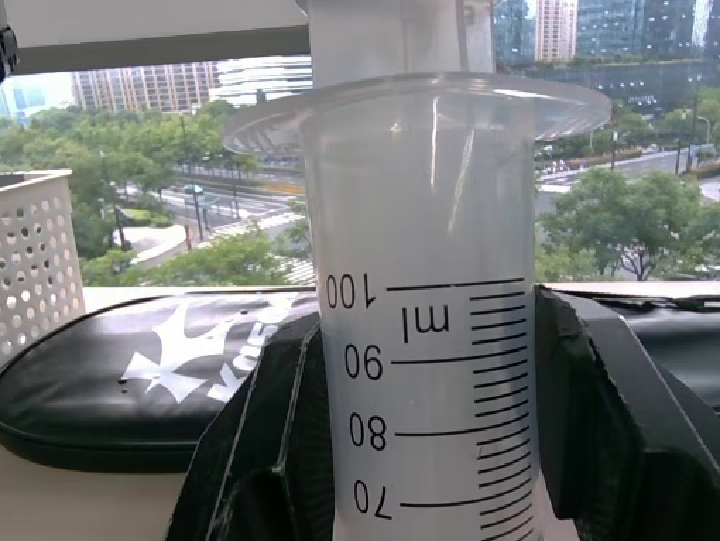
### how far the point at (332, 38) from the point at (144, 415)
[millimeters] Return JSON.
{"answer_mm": 226}

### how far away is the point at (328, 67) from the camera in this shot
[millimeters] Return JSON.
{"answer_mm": 85}

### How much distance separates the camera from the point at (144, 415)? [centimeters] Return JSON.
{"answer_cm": 26.0}

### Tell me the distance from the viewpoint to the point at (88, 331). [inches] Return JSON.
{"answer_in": 13.8}

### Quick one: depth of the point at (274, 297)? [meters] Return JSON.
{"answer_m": 0.371}

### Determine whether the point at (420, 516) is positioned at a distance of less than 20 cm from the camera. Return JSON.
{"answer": true}

